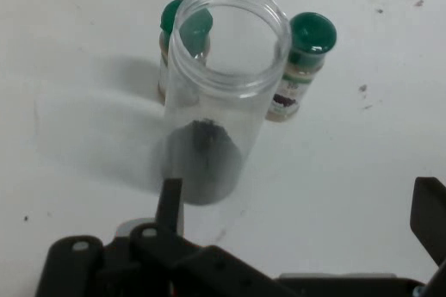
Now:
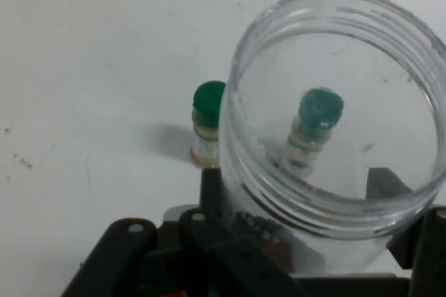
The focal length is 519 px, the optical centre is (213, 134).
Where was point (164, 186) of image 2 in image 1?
[126, 126]
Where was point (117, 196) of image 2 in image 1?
[71, 138]
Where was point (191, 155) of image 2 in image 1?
[158, 91]
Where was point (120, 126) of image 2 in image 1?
[74, 57]
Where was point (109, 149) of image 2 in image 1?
[61, 83]
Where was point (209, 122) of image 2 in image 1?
hidden
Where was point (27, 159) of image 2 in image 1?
out of view
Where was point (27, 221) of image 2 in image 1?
out of view
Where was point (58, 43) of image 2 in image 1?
out of view
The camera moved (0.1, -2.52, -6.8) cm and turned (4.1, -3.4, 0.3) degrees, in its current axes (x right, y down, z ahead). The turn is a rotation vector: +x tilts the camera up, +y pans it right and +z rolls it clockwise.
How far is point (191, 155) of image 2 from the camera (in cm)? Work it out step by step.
Same point in image 1: (158, 91)
Lens distortion: small
Without the rotation = (158, 91) rotated by (-4.1, 3.4, -0.3) degrees = (189, 129)
Shift in y = 129 − 155 = -26 px
Pixels from centre = 129 − 134 = -5 px
Depth = (focal length × move down − pixels from centre × move ahead) ÷ shift = (519 × (-2.52) − (-5) × (-6.8)) ÷ (-26) = (-1307.88 − 34) ÷ (-26) = -1341.88 ÷ (-26) = 51.6 cm
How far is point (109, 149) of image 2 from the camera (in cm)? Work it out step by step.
Same point in image 1: (61, 83)
Lens distortion: small
Without the rotation = (61, 83) rotated by (-4.1, 3.4, -0.3) degrees = (94, 122)
Shift in y = 122 − 149 = -27 px
Pixels from centre = 122 − 134 = -12 px
Depth = (focal length × move down − pixels from centre × move ahead) ÷ shift = (519 × (-2.52) − (-12) × (-6.8)) ÷ (-27) = (-1307.88 − 81.6) ÷ (-27) = -1389.48 ÷ (-27) = 51.5 cm
